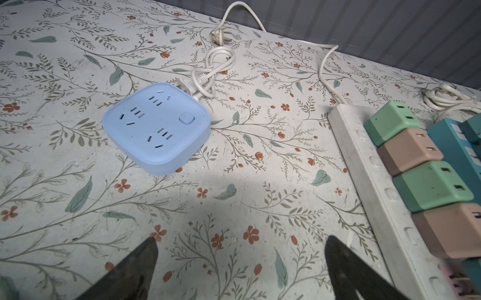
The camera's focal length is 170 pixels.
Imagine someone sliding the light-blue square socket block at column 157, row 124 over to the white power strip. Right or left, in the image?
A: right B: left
A
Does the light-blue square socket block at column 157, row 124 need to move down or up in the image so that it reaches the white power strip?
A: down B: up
A
